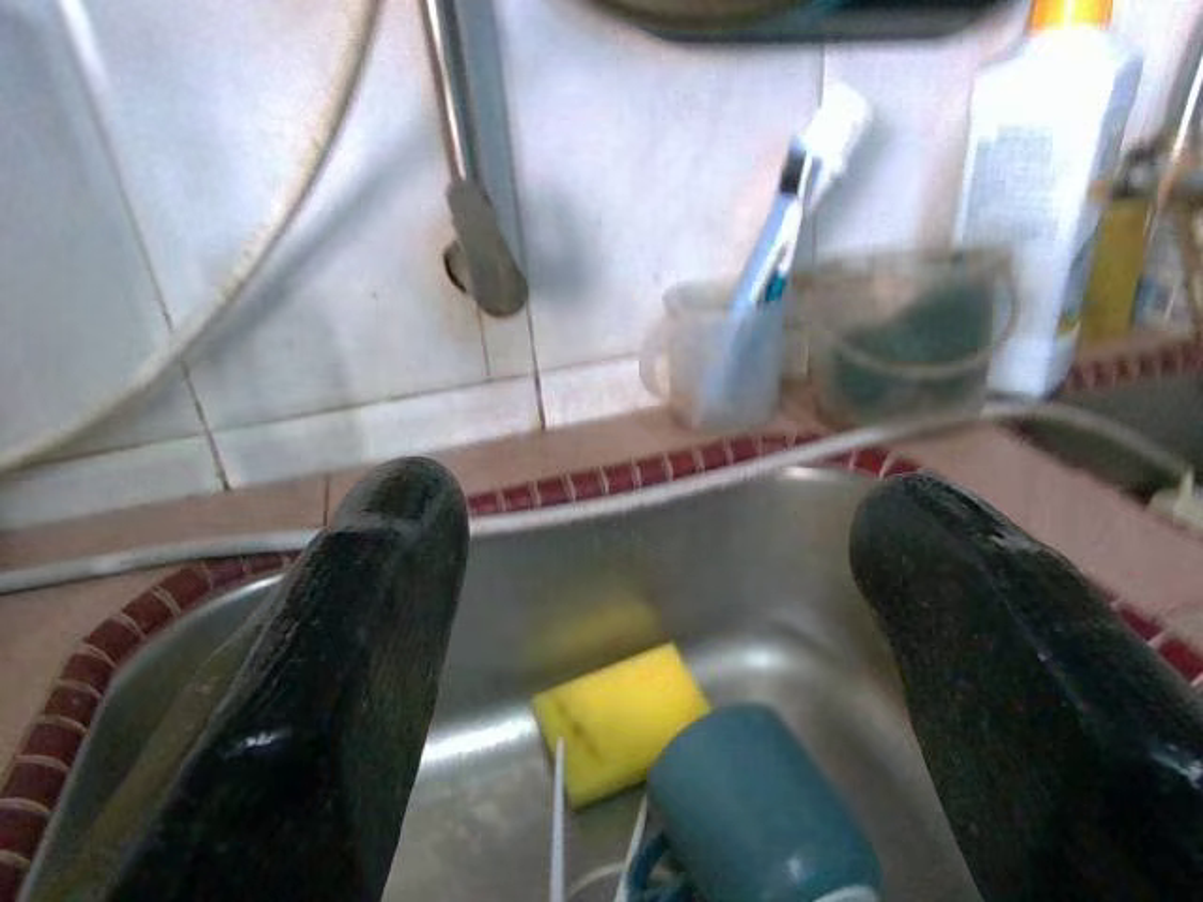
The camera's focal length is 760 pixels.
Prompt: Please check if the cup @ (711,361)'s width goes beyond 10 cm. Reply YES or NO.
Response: NO.

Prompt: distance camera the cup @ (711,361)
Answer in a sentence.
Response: The depth of the cup @ (711,361) is 43.6 cm.

